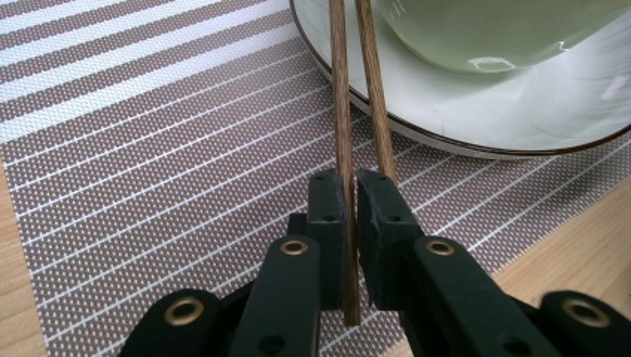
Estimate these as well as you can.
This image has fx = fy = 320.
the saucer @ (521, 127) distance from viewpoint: 15.2 centimetres
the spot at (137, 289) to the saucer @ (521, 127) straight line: 17.9 centimetres
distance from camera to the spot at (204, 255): 12.6 centimetres
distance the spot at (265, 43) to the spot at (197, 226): 10.5 centimetres
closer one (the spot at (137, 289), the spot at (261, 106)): The spot at (137, 289)
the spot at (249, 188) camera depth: 13.9 centimetres
